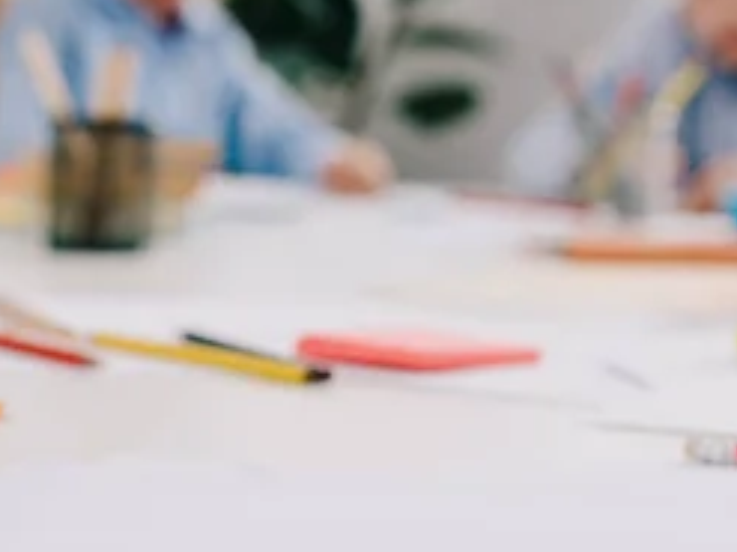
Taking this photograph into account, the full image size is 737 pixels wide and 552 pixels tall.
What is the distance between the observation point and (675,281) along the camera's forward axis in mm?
1464

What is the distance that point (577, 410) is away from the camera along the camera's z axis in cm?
100

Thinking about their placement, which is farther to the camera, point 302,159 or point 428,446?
point 302,159

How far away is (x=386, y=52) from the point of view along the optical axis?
3690mm

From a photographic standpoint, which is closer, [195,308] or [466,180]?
[195,308]

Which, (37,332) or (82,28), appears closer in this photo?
(37,332)

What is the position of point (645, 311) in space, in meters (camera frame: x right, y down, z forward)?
(0.17, 0.02, 1.33)

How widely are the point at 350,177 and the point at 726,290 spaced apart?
774mm

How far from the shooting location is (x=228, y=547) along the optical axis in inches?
27.4

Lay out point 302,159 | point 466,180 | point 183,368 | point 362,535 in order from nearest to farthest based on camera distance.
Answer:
point 362,535 → point 183,368 → point 302,159 → point 466,180

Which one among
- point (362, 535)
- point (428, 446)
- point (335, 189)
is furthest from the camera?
point (335, 189)

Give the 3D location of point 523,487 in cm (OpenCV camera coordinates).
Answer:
(6, 8, 81)

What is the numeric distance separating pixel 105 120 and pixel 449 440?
2.59 ft

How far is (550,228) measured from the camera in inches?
73.4

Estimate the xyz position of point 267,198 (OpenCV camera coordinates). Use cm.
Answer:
(-10, -7, 205)

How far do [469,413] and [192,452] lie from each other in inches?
6.5

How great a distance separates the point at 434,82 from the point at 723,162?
63.2 inches

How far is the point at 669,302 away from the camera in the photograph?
1.36 meters

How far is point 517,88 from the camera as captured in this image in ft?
11.9

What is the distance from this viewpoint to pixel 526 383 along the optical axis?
41.3 inches

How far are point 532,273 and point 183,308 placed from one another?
0.32 metres

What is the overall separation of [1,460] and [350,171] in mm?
1316

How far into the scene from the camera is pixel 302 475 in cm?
81
